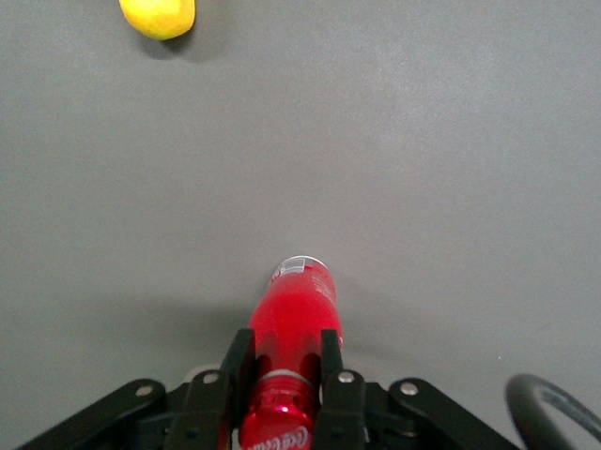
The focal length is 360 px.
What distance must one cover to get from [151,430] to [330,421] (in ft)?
0.168

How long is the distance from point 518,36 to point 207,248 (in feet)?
0.973

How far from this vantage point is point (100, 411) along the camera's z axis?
9.3 centimetres

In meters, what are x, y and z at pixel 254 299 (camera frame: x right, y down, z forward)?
(-0.042, 0.062, 0.301)

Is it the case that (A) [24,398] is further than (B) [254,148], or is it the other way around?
(A) [24,398]

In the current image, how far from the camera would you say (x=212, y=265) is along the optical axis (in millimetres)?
299

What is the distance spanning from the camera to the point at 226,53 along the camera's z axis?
281 mm

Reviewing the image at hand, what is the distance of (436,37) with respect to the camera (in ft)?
0.909

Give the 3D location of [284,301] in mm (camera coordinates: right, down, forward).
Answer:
(-10, 36, 171)

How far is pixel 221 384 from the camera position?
0.106 metres

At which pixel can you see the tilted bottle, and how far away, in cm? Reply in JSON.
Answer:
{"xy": [290, 322], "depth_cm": 15.3}

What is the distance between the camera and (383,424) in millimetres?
97

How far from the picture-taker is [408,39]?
278mm

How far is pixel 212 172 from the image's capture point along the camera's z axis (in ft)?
0.956

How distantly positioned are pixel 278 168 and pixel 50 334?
0.243 m

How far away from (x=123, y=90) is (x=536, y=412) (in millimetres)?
436

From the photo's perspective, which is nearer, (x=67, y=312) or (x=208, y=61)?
(x=208, y=61)
